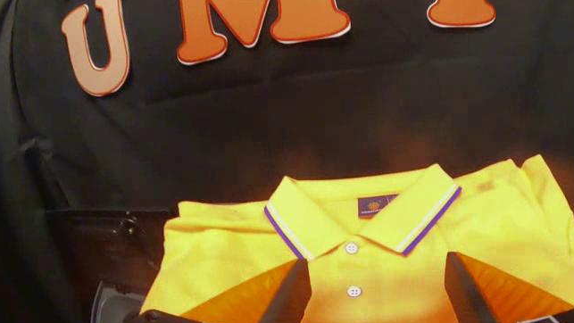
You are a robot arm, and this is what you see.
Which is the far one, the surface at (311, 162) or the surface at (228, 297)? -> surface at (311, 162)
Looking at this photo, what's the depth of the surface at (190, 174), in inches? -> 30.2
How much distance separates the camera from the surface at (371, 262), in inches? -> 8.6
